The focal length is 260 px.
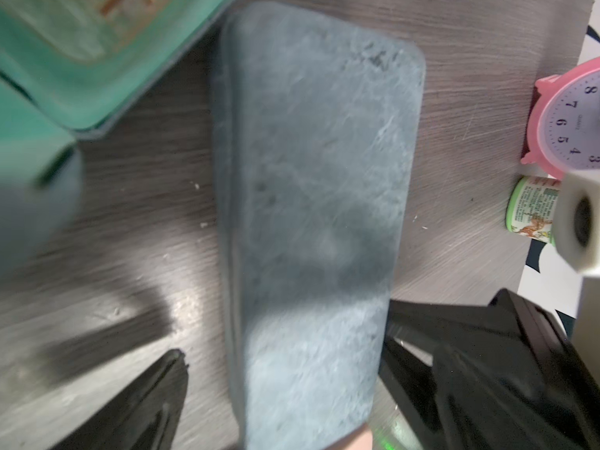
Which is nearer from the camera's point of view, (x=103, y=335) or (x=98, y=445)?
(x=98, y=445)

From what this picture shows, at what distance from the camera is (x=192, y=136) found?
91 mm

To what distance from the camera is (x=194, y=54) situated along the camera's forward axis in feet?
0.280

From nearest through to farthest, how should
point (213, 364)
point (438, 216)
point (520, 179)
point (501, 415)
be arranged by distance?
point (501, 415), point (213, 364), point (438, 216), point (520, 179)

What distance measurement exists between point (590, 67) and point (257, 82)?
1.016 ft

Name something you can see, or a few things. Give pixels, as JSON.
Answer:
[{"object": "open teal case", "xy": [24, 71]}]

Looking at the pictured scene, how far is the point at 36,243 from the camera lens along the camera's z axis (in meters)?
0.076

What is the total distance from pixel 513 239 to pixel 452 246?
169mm

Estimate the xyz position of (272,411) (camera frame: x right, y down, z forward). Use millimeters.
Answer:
(-10, 62, 95)

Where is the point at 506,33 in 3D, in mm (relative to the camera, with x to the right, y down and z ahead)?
(157, -136, 193)

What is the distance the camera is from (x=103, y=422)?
0.069 metres

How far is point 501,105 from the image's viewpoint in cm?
22.1

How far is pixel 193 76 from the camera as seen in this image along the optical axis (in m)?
0.087

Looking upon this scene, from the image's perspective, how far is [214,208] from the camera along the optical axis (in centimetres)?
10.3

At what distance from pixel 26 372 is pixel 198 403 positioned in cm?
6.5

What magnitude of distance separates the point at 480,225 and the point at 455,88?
14.7cm

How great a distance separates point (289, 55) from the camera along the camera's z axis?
0.229 ft

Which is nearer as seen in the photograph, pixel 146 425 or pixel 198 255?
pixel 146 425
